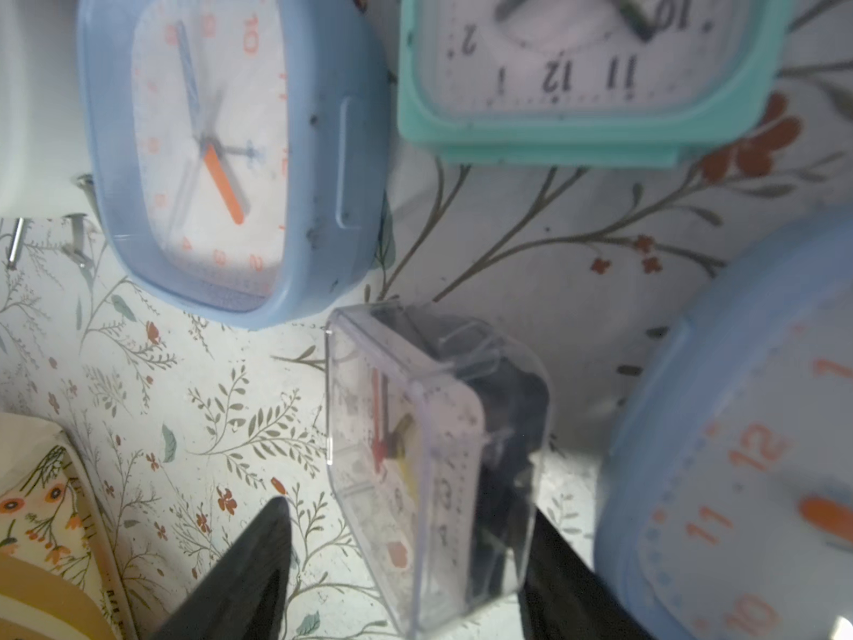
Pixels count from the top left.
To be level with the light blue square clock at <224, 161>, the gripper must still advance 1.9 in.
The left-right offset of the teal clock at <587, 73> with respect to the end effector is 1.3 in right.
The light blue square clock at <224, 161> is positioned to the gripper's left.
For the fingertips to be even with the teal clock at <587, 73>, the arm must advance 0.4 in.
